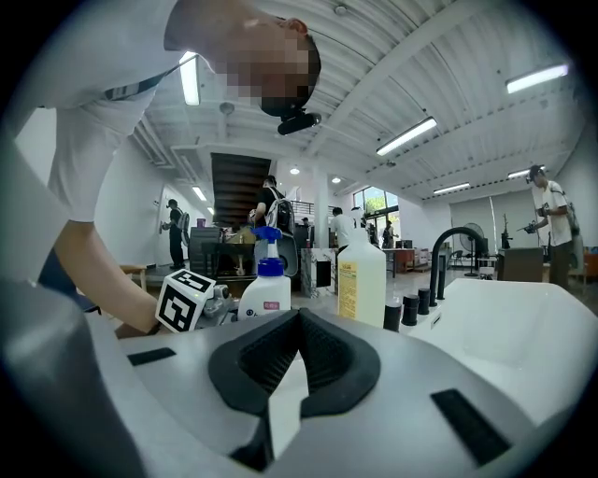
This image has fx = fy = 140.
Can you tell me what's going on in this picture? In a fisheye view past a gripper's black jaws, a person with a blurred face leans over beside two bottles and a white basin, while other people stand around a large room with a white beamed ceiling.
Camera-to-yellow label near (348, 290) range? about 0.26 metres
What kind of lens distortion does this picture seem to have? Strong fisheye distortion with dark corners
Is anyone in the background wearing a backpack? Yes, someone near the middle is.
